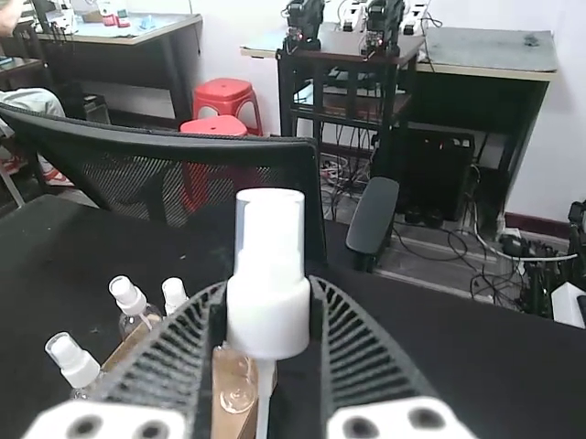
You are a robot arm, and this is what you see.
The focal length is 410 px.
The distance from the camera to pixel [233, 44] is 1891 millimetres.
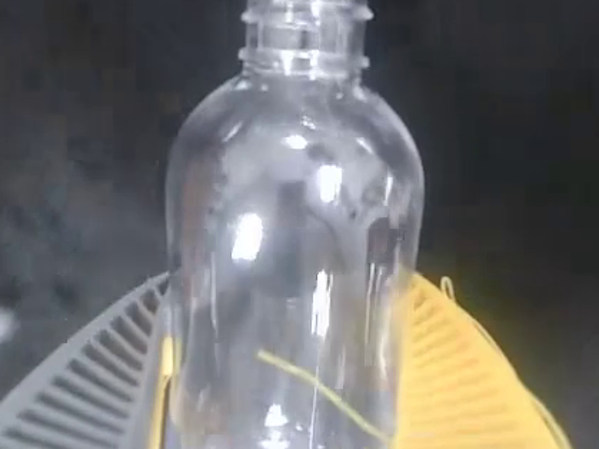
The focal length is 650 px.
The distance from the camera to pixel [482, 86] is 125 millimetres.
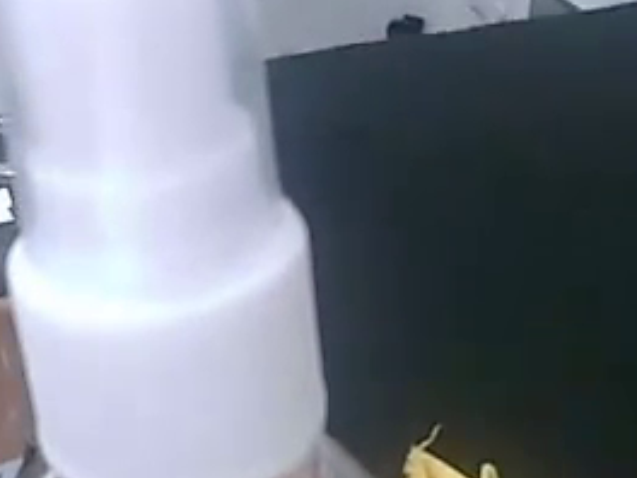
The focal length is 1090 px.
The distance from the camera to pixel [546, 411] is 261 millimetres.
